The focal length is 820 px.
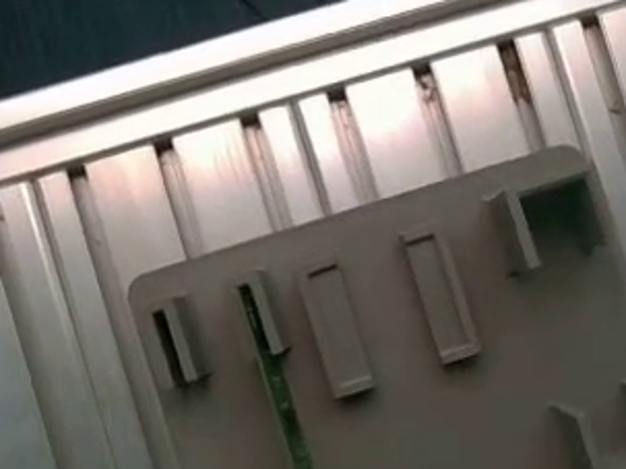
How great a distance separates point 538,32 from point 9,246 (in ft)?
0.84

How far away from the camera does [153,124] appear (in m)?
0.37

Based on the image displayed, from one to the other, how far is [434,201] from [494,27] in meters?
0.08

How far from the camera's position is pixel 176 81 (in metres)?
0.37

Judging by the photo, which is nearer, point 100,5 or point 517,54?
point 517,54

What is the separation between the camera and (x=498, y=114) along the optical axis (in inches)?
14.27

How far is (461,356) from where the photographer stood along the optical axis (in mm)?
336

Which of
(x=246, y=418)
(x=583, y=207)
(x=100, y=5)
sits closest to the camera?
(x=583, y=207)

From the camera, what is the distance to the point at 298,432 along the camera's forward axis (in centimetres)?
34.3

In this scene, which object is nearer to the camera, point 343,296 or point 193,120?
point 343,296

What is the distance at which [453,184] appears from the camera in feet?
1.16

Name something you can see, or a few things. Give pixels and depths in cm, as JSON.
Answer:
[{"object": "ram", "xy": [288, 439], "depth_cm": 32.8}, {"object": "grey tray", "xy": [436, 439], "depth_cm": 34.6}]

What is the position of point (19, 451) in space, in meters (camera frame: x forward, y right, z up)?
(0.363, -0.127, -0.094)

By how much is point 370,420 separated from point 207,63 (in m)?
0.17

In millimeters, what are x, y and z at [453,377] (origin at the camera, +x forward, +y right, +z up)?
(347, 61, -61)

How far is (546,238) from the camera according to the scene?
1.148 ft

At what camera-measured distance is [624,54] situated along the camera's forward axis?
36.2 centimetres

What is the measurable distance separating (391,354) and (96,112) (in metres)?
0.17
